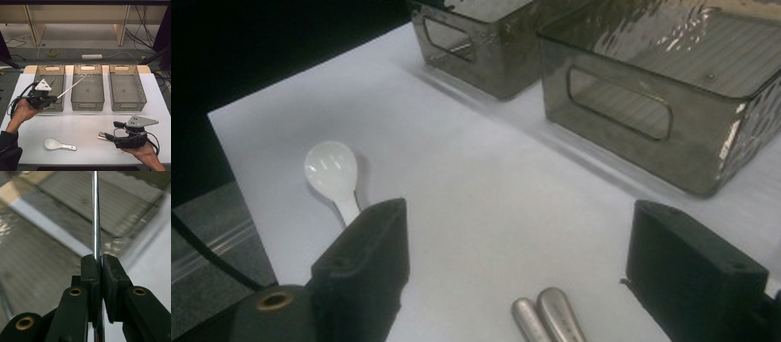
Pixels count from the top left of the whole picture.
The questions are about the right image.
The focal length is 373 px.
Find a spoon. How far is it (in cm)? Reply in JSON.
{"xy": [332, 168], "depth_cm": 31.1}
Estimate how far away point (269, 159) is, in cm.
35.9
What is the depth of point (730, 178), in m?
0.243
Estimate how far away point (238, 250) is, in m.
1.156
